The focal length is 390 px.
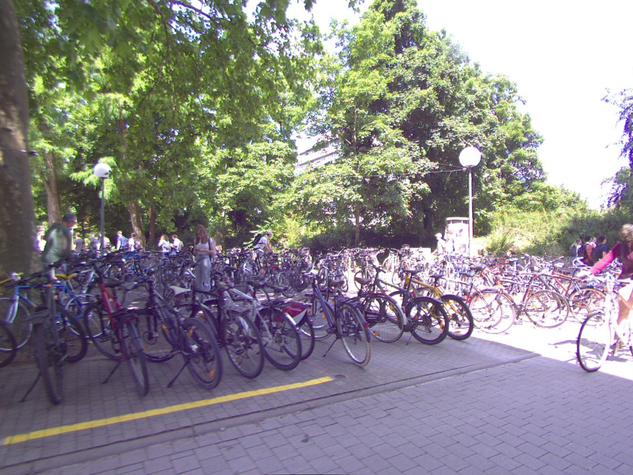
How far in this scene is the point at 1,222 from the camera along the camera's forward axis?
5009 millimetres

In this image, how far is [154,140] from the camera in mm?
10505

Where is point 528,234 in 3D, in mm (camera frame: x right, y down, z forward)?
(13765, -184, 25484)

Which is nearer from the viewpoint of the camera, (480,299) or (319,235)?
(480,299)

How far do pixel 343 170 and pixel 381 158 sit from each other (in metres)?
2.02

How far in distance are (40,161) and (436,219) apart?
22795 millimetres

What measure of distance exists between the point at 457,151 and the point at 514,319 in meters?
5.42

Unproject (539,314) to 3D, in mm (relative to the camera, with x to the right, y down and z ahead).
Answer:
(4401, 1463, 7734)

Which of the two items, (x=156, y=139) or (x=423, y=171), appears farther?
(x=423, y=171)

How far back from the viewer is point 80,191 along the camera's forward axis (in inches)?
1079

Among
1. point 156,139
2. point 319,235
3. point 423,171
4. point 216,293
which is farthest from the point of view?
point 319,235

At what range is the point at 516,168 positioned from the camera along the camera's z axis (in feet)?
118

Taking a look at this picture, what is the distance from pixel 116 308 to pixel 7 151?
341 cm

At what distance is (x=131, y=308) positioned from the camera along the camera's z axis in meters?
7.63

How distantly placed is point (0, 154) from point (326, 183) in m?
13.2

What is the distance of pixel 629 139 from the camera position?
21.1m

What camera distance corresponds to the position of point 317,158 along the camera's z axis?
20.0 metres

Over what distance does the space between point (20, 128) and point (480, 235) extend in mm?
24419

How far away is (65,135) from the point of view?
80.1 ft

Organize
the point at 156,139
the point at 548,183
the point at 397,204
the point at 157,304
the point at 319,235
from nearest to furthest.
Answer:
the point at 157,304
the point at 156,139
the point at 397,204
the point at 319,235
the point at 548,183

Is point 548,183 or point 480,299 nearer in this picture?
point 480,299

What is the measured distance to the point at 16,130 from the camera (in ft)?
16.8

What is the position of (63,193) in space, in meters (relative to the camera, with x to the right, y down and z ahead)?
(-19.92, -3.31, 30.50)
